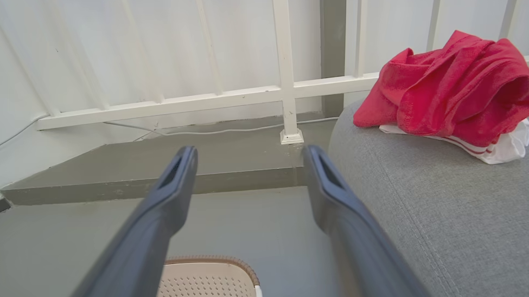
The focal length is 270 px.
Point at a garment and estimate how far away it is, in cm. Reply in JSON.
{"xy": [451, 86], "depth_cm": 26.7}
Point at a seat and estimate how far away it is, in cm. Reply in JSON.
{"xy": [479, 225], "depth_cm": 22.9}
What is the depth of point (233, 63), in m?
1.014
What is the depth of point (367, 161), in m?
0.373
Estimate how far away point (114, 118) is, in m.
0.878
